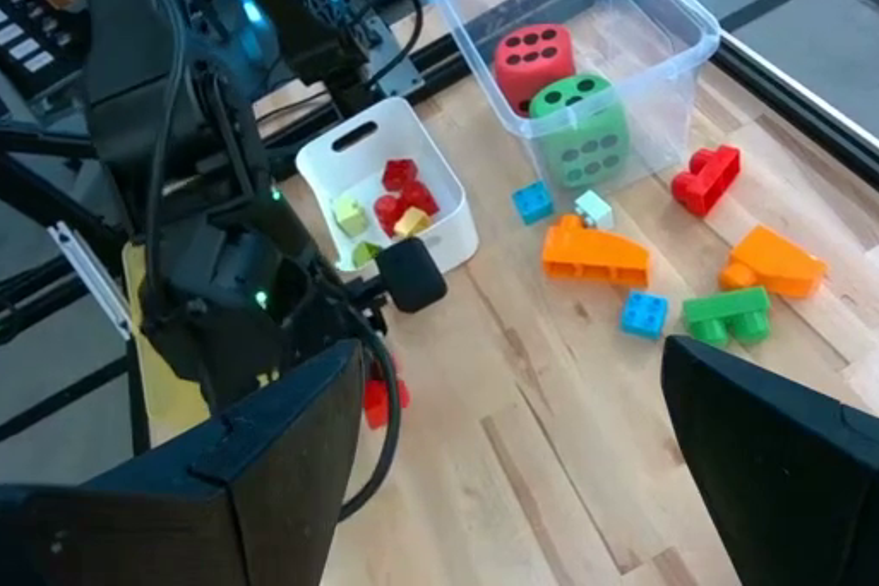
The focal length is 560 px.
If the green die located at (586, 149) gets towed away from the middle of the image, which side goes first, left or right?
right
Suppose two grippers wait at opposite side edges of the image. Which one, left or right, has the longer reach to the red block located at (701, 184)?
left
